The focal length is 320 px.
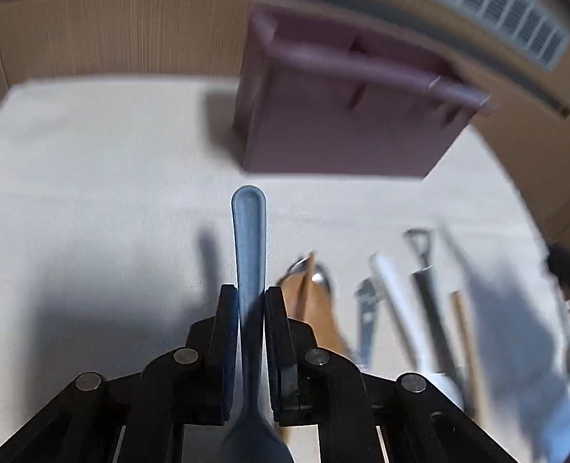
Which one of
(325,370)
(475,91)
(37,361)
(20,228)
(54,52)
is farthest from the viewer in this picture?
(54,52)

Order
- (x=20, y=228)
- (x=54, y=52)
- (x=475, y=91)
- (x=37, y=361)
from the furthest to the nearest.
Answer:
(x=54, y=52)
(x=475, y=91)
(x=20, y=228)
(x=37, y=361)

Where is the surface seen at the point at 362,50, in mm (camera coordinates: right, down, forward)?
(68, -147, 226)

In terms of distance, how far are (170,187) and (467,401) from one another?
254 mm

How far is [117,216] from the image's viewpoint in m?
0.177

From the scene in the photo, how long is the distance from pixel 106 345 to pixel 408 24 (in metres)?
0.386

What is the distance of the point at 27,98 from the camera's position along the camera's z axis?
205 millimetres

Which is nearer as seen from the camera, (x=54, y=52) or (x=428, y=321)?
(x=428, y=321)

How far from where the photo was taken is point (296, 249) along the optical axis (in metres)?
0.203

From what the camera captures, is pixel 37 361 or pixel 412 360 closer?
pixel 37 361

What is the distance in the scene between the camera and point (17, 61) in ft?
0.695

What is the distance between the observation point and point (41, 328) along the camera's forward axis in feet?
0.413

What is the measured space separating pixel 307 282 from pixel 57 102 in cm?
26.2

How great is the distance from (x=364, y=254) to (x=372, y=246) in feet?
0.037

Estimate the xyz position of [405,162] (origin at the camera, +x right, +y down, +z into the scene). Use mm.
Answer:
(104, -57, 253)

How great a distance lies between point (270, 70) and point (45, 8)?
253mm

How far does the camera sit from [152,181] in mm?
200

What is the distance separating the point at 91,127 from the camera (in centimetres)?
21.0

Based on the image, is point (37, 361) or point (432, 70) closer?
point (37, 361)

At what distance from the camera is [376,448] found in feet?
0.151

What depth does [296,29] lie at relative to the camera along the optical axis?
201 mm

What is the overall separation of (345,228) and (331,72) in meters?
0.109

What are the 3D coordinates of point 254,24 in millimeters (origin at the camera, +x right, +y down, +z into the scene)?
(-15, -123, 159)
